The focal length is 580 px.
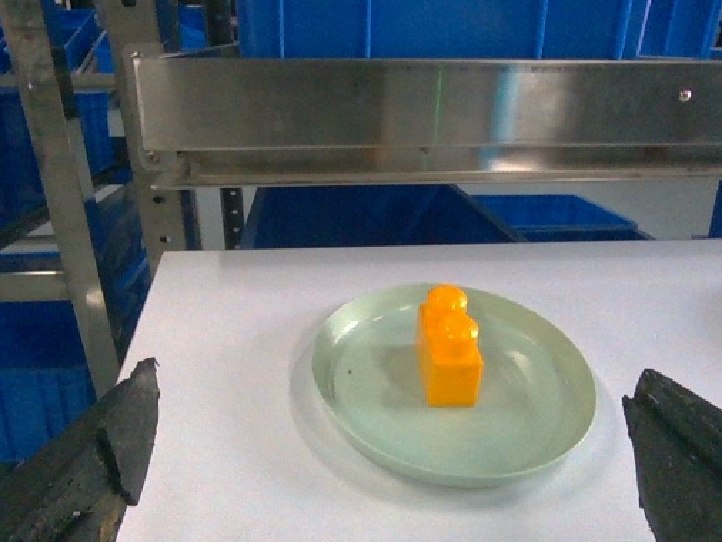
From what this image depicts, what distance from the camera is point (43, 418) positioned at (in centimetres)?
90.2

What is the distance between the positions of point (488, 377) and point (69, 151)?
1.472ft

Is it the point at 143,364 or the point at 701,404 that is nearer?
the point at 701,404

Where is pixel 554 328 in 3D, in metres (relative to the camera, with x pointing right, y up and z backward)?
(0.135, -0.040, -0.411)

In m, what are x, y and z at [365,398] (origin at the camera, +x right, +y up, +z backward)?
(0.003, -0.080, -0.365)

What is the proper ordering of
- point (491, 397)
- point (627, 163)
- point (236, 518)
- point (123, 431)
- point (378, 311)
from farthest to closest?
point (627, 163) → point (378, 311) → point (491, 397) → point (236, 518) → point (123, 431)

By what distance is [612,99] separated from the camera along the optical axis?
48.4 cm

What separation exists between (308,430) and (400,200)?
75.6 centimetres

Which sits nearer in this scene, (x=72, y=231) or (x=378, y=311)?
(x=378, y=311)

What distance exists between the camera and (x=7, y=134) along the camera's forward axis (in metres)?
0.774

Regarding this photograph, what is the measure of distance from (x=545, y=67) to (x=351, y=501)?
1.167ft

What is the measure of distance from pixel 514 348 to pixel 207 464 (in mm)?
222

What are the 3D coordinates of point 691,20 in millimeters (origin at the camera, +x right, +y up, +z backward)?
(538, 410, -963)

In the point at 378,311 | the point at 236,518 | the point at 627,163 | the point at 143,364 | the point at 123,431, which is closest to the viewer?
the point at 123,431

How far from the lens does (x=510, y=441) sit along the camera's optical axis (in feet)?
1.125

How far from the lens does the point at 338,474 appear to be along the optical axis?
321mm

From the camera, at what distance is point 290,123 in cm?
45.4

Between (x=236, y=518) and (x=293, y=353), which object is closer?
(x=236, y=518)

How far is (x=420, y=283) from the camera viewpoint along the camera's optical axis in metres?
0.454

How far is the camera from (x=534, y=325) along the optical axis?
16.65 inches

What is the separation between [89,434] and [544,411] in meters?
0.329

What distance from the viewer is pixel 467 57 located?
454 mm

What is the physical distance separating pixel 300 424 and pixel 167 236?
1.173 ft
